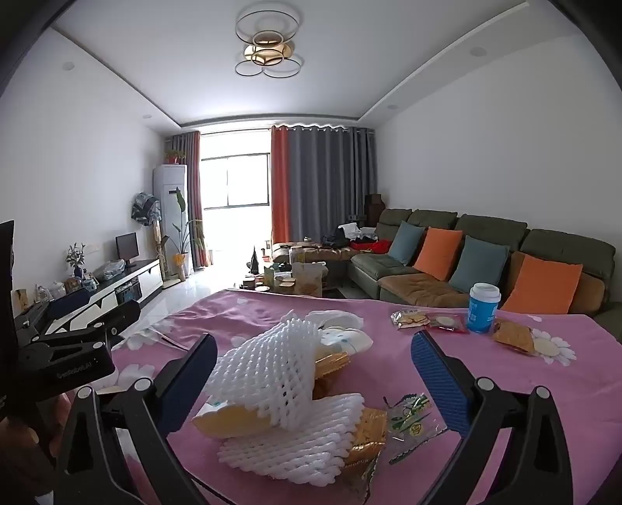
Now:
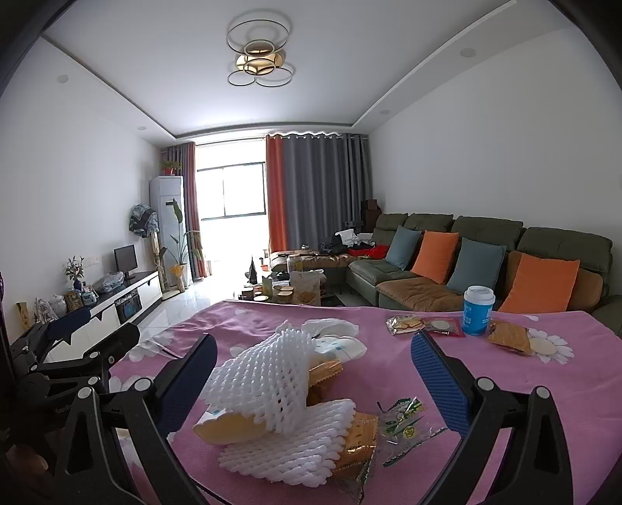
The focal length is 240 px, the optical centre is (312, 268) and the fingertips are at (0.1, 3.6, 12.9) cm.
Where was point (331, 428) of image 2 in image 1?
[340, 423]
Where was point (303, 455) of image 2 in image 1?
[310, 452]
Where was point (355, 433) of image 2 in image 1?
[363, 429]
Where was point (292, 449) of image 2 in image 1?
[298, 446]
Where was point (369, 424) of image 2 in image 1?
[379, 420]
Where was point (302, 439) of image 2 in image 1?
[309, 435]
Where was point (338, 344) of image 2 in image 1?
[343, 336]
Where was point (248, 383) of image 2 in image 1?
[251, 374]
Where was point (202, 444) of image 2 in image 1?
[201, 437]
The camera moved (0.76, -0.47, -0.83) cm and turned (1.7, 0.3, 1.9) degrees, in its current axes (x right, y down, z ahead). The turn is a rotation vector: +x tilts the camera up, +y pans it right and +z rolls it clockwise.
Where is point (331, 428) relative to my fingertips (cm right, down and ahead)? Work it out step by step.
Match in image 1: (340, 423)
Lens distortion: too large to triangulate
Depth by eye ≈ 13.3 cm
Right of the camera ≈ 1.3 cm
Down from the camera ≈ 10.6 cm
Offset = (right, down, depth) − fingertips = (1.3, 10.6, 13.3) − (0.1, 3.6, 12.9) = (1.2, 7.0, 0.4) cm
Would closing now pinch that exact spot? no
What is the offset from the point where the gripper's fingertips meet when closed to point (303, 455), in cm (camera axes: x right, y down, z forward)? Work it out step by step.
Match in image 1: (310, 452)
Lens distortion: too large to triangulate
Depth by eye ≈ 11.3 cm
Right of the camera ≈ -0.6 cm
Down from the camera ≈ 11.4 cm
Offset = (right, down, depth) − fingertips = (-0.6, 11.4, 11.3) − (0.1, 3.6, 12.9) = (-0.7, 7.8, -1.6) cm
Would closing now pinch that exact spot? no
